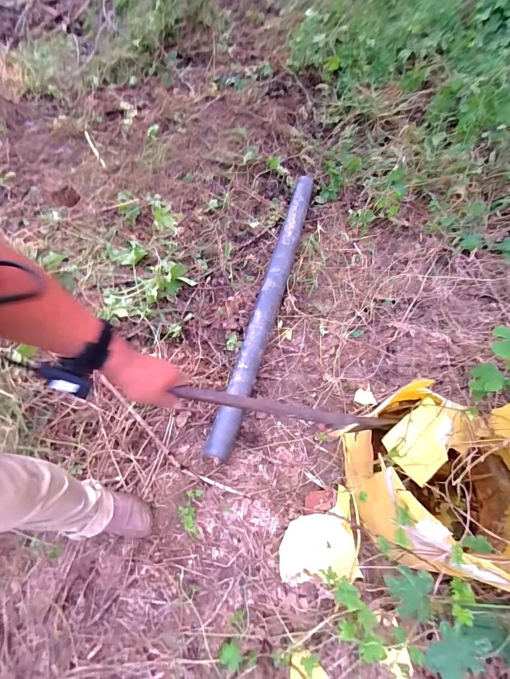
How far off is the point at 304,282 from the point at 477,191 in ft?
2.820

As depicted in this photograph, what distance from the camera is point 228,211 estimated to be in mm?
1475

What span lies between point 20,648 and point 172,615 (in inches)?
13.87

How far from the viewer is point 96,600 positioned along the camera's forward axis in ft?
2.670

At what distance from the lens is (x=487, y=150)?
4.653ft

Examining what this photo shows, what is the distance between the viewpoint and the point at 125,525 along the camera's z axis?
86.3 centimetres

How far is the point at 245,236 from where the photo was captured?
142.0cm

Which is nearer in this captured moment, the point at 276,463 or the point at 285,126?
the point at 276,463

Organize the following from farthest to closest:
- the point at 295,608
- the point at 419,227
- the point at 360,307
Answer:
the point at 419,227, the point at 360,307, the point at 295,608

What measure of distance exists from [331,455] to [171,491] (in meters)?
0.491

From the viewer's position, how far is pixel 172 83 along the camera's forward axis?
2177 millimetres

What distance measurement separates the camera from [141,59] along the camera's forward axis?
7.190 feet

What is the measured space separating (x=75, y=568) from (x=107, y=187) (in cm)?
149.2

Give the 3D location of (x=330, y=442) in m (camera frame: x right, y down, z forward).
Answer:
(0.236, 0.326, 1.023)

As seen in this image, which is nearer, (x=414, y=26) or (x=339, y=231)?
(x=339, y=231)

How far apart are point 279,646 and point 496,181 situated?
1783 mm

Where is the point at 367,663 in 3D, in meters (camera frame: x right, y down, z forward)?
(0.253, 0.730, 0.731)

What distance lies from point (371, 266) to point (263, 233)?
485mm

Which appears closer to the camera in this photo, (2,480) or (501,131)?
(2,480)

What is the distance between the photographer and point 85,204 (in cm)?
142.2

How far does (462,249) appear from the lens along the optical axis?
125.6cm

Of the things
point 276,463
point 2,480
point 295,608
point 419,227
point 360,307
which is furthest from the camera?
point 419,227

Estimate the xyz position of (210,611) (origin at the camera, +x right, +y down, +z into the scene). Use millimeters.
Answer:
(-110, 665, 793)
